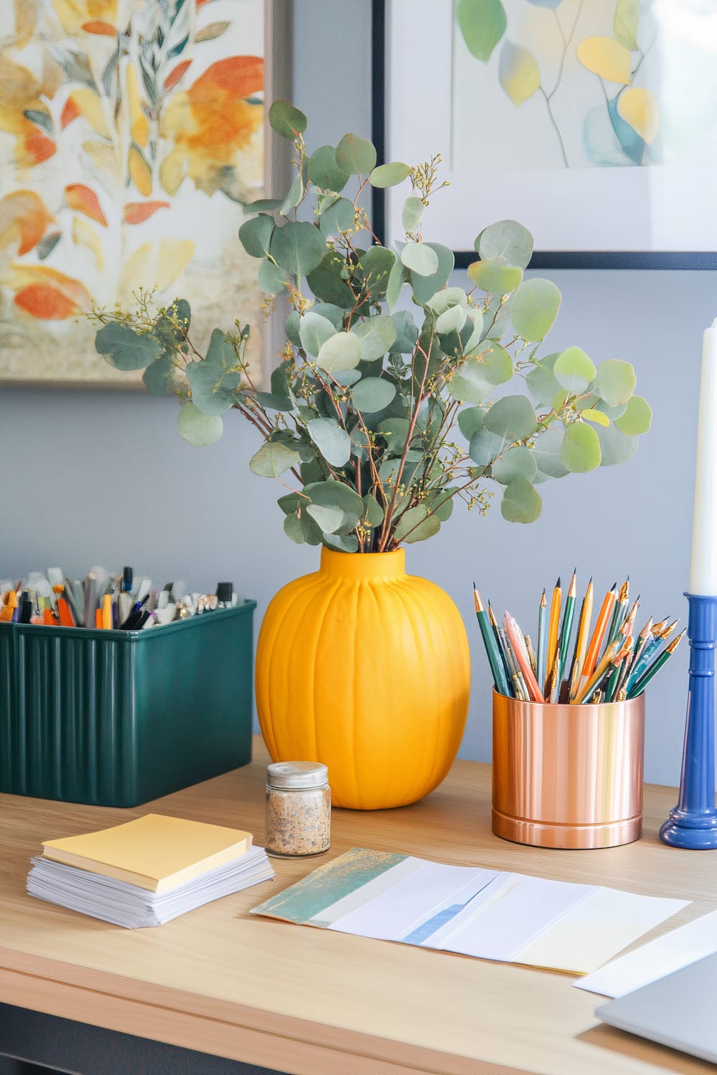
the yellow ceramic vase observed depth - 114 centimetres
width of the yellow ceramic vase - 14 centimetres
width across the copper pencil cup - 10 centimetres
